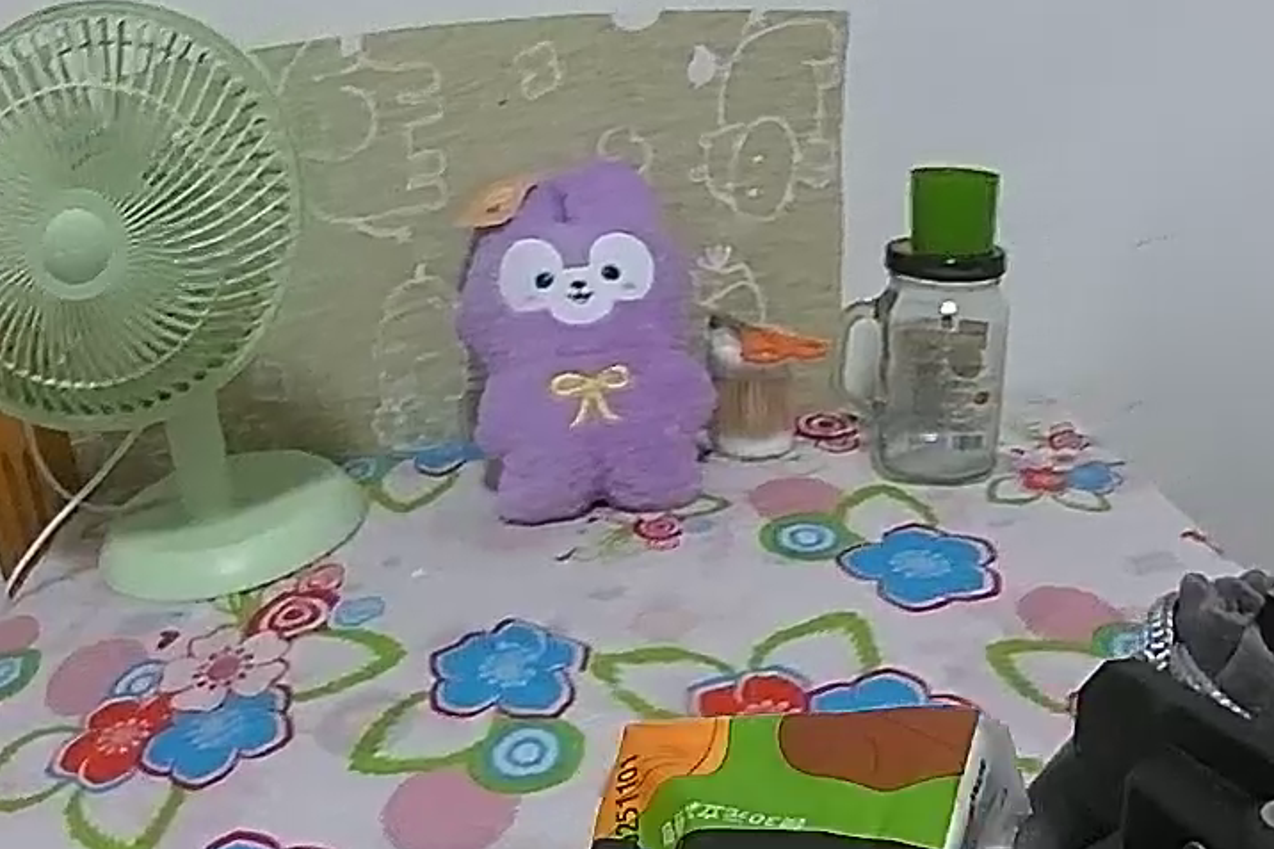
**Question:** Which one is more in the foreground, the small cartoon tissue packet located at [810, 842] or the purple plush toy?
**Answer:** the small cartoon tissue packet

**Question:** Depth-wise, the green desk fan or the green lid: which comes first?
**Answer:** the green desk fan

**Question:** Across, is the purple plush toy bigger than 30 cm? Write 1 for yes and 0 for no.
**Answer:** 0

